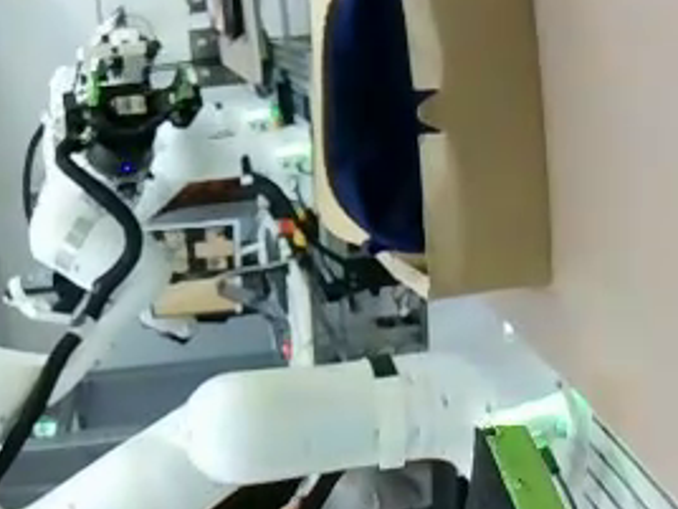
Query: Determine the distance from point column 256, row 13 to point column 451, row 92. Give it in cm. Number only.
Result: 178.6
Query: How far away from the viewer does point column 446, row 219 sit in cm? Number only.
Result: 57.9
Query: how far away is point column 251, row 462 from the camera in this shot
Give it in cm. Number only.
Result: 83.4
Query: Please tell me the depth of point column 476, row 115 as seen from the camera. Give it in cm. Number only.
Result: 56.7
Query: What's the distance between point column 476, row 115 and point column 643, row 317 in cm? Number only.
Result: 16.7
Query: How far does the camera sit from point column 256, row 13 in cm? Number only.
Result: 225.3
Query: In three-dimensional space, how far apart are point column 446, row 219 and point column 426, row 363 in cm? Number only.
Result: 37.9
